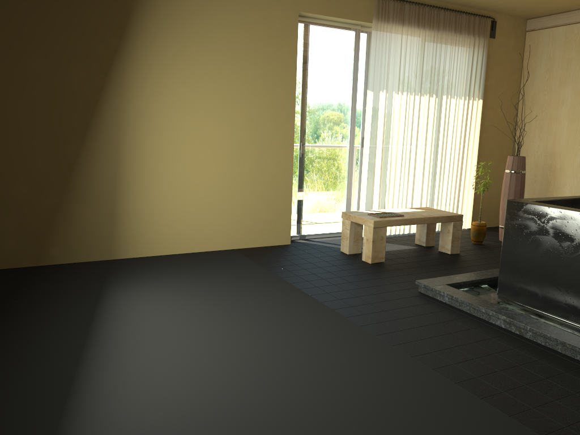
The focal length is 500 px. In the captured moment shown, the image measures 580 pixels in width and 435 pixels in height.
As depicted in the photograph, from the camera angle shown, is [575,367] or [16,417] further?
[575,367]

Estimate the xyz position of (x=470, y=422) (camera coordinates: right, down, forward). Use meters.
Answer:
(0.76, 0.89, 2.11)

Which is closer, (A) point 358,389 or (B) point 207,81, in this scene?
(A) point 358,389

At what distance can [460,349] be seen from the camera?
111 inches

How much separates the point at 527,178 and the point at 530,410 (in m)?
4.86

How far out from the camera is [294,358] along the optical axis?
2.63 meters

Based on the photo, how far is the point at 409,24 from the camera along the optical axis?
5465 millimetres

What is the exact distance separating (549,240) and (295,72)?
111 inches

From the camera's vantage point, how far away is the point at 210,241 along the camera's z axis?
15.8ft

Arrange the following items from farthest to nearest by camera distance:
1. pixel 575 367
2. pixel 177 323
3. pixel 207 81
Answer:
pixel 207 81 → pixel 177 323 → pixel 575 367

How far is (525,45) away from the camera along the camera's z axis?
6391 mm

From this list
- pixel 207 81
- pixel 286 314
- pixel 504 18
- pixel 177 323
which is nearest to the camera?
pixel 177 323

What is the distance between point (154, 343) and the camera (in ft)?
9.04

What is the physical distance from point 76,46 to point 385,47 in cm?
307

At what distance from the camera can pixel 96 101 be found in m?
4.15

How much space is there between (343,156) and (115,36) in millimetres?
2631

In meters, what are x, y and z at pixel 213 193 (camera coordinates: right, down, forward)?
(-0.72, -0.15, 4.76)

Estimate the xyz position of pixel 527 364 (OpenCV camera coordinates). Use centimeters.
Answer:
(126, 82, 266)

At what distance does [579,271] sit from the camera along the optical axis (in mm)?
3097

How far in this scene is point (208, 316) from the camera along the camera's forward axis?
318 centimetres

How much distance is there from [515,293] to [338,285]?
126 centimetres

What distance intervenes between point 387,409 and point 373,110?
3815 mm

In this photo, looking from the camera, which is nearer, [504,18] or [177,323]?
[177,323]
